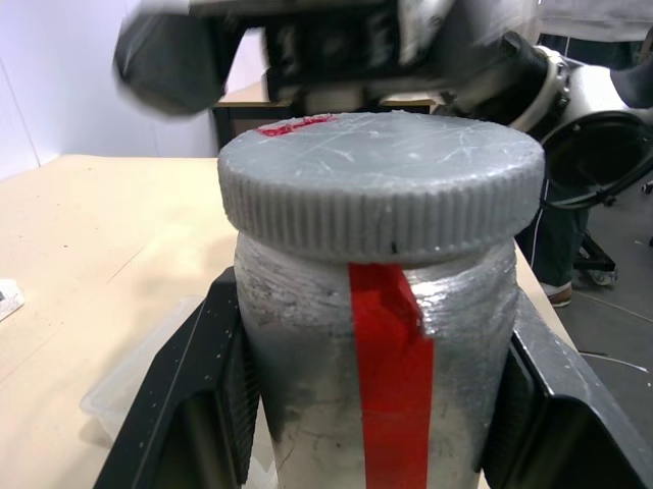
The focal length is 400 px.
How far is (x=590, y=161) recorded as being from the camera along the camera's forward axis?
262 millimetres

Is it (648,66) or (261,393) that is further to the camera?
(648,66)

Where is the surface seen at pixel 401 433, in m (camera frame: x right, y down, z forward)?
(0.012, 0.029, 0.061)

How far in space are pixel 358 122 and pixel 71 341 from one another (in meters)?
0.322

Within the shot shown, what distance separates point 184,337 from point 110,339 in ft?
0.941

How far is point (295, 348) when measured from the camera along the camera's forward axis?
2.38 inches

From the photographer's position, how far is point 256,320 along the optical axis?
0.208ft

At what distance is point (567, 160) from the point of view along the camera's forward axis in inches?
10.45

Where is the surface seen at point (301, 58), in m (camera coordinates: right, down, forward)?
(-0.008, -0.060, 0.129)

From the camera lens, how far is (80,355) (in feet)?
0.965

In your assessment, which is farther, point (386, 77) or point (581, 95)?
point (581, 95)

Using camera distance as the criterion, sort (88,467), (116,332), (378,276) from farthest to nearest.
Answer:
(116,332) > (88,467) > (378,276)

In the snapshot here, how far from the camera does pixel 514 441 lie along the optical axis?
0.204 feet

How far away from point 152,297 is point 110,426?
0.445ft

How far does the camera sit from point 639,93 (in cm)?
24.4

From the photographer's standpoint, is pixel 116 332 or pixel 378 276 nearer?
pixel 378 276

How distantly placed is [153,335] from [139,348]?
15mm

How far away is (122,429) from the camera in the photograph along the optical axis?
0.057 m

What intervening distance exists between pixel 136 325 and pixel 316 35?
28.2 cm

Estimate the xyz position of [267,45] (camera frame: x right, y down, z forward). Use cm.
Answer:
(-1.8, -6.4, 12.7)

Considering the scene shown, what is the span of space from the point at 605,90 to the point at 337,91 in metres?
0.214

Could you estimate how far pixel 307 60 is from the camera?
12.9 centimetres

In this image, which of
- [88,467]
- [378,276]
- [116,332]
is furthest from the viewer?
[116,332]
